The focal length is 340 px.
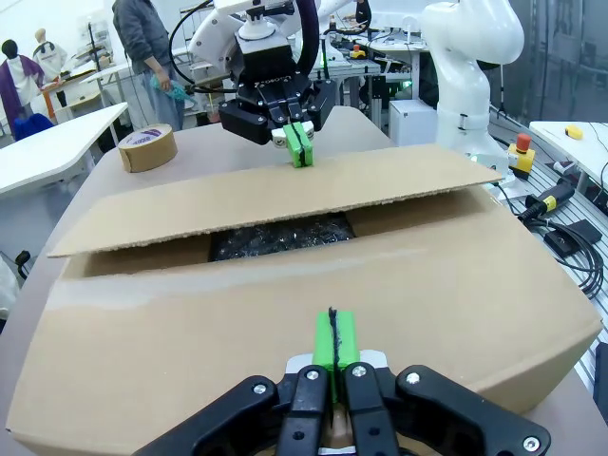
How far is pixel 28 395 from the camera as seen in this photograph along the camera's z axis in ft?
0.41

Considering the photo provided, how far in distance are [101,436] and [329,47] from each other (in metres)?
2.34

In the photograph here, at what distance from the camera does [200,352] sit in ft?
0.50

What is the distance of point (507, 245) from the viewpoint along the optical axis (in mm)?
195

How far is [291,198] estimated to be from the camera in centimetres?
23.6

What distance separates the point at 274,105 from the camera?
31.4cm

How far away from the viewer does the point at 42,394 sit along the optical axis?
0.421 feet

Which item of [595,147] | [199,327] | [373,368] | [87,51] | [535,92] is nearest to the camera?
[373,368]

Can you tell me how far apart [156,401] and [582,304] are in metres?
0.23

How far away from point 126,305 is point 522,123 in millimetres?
3941

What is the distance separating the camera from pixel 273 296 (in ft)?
0.59

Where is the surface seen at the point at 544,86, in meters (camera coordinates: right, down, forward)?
(2.352, -1.416, 2.542)

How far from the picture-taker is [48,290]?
0.35 m

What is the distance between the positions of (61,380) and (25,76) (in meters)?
4.25

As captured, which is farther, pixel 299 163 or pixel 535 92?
pixel 535 92

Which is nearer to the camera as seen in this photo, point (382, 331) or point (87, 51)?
point (382, 331)

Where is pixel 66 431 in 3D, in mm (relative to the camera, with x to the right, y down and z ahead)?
(-112, 95, 116)

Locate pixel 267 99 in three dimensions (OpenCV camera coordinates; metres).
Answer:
(-0.035, -0.131, 0.320)

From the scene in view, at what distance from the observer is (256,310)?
0.17 meters

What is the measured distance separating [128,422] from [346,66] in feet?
6.88

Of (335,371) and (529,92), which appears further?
(529,92)

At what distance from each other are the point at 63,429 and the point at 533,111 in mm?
3899

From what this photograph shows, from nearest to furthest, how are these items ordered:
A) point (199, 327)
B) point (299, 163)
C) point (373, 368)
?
point (373, 368)
point (199, 327)
point (299, 163)
